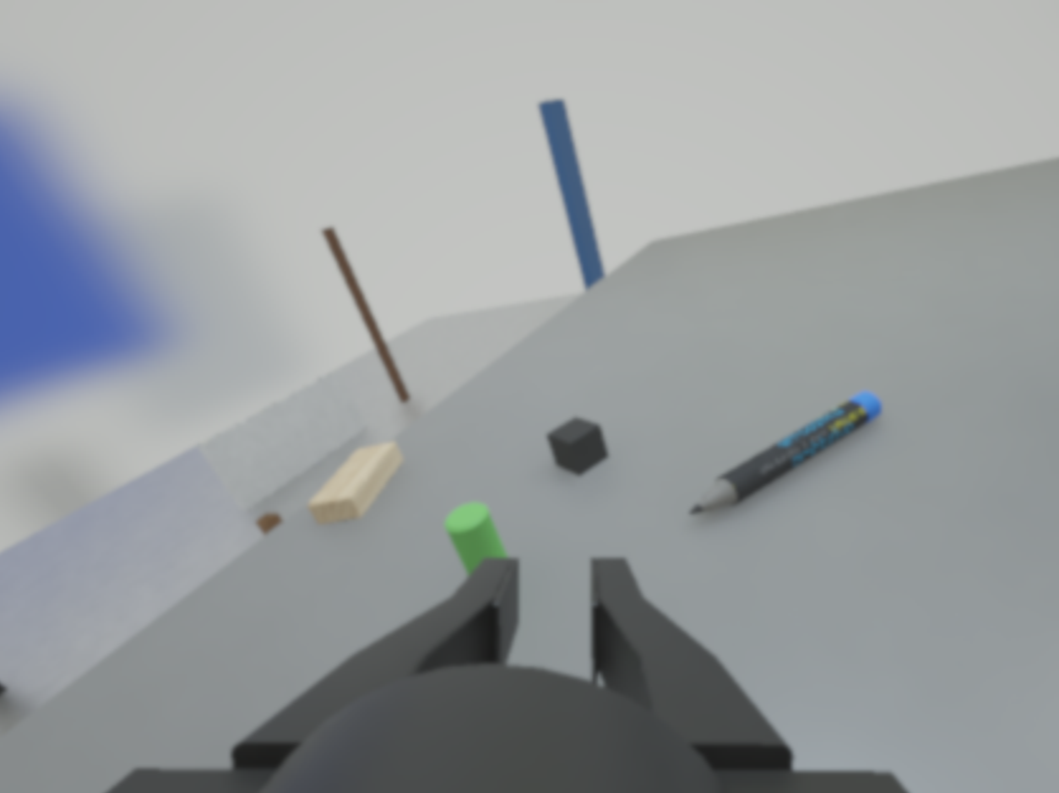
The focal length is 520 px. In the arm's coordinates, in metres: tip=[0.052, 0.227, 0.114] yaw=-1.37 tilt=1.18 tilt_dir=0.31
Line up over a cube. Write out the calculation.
Cube: at (578, 444)
Spot straight below the gripper: (599, 706)
Error right in the picture: about -0.004 m
Error up in the picture: about 0.156 m
Picture right, in the arm's axes = (cos(yaw), sin(yaw)) = (cos(-1.37), sin(-1.37)) = (0.199, -0.980)
Picture up, in the arm's axes = (-sin(yaw), cos(yaw)) = (0.980, 0.199)
Move = error right * picture right + error up * picture up = -0.004 * (0.199, -0.980) + 0.156 * (0.980, 0.199) = (0.152, 0.035) m
New position = tip + move = (0.052, 0.227) + (0.152, 0.035) = (0.204, 0.262) m
Distance to move = sqrt(0.152^2 + 0.035^2) = 0.156 m
Lined up before moving (within 0.02 m)? 0.156 >= 0.02, so no
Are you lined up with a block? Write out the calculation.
Block: at (355, 485)
Spot straight below the gripper: (599, 706)
Error right in the picture: about -0.158 m
Error up in the picture: about 0.173 m
Picture right, in the arm's axes = (cos(yaw), sin(yaw)) = (cos(-1.37), sin(-1.37)) = (0.199, -0.980)
Picture up, in the arm's axes = (-sin(yaw), cos(yaw)) = (0.980, 0.199)
Move = error right * picture right + error up * picture up = -0.158 * (0.199, -0.980) + 0.173 * (0.980, 0.199) = (0.138, 0.189) m
New position = tip + move = (0.052, 0.227) + (0.138, 0.189) = (0.190, 0.416) m
Distance to move = sqrt(0.138^2 + 0.189^2) = 0.234 m
Lined up (within 0.02 m)? 0.234 >= 0.02, so no
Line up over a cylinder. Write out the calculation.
Cylinder: at (475, 535)
Spot straight below the gripper: (599, 706)
Error right in the picture: about -0.043 m
Error up in the picture: about 0.059 m
Picture right, in the arm's axes = (cos(yaw), sin(yaw)) = (cos(-1.37), sin(-1.37)) = (0.199, -0.980)
Picture up, in the arm's axes = (-sin(yaw), cos(yaw)) = (0.980, 0.199)
Move = error right * picture right + error up * picture up = -0.043 * (0.199, -0.980) + 0.059 * (0.980, 0.199) = (0.049, 0.054) m
New position = tip + move = (0.052, 0.227) + (0.049, 0.054) = (0.101, 0.281) m
Distance to move = sqrt(0.049^2 + 0.054^2) = 0.073 m
Lined up before moving (within 0.02 m)? 0.073 >= 0.02, so no
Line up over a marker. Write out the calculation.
Marker: at (789, 452)
Spot straight below the gripper: (599, 706)
Error right in the picture: about 0.102 m
Error up in the picture: about 0.111 m
Picture right, in the arm's axes = (cos(yaw), sin(yaw)) = (cos(-1.37), sin(-1.37)) = (0.199, -0.980)
Picture up, in the arm's axes = (-sin(yaw), cos(yaw)) = (0.980, 0.199)
Move = error right * picture right + error up * picture up = 0.102 * (0.199, -0.980) + 0.111 * (0.980, 0.199) = (0.129, -0.078) m
New position = tip + move = (0.052, 0.227) + (0.129, -0.078) = (0.181, 0.149) m
Distance to move = sqrt(0.129^2 + (-0.078)^2) = 0.151 m
Lined up before moving (within 0.02 m)? 0.151 >= 0.02, so no
